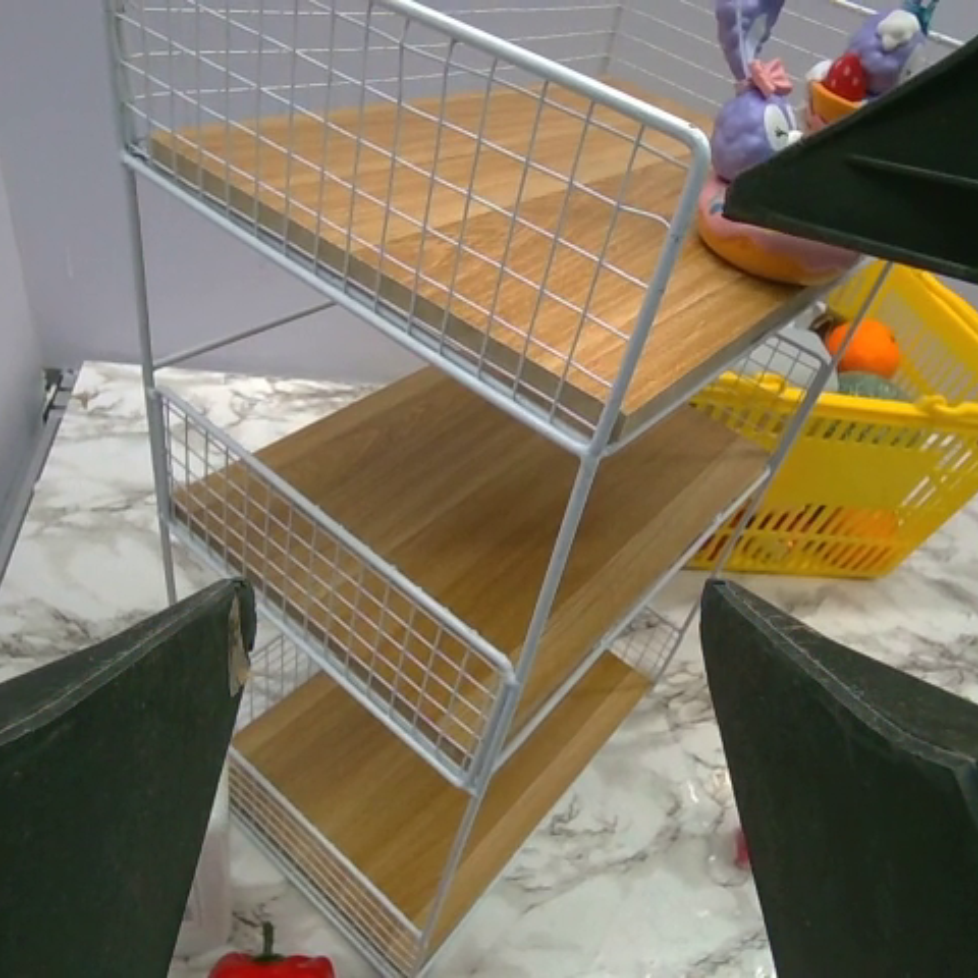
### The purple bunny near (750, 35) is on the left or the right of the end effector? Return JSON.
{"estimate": "right"}

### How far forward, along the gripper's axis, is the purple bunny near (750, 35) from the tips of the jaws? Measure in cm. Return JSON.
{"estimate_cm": 21.0}

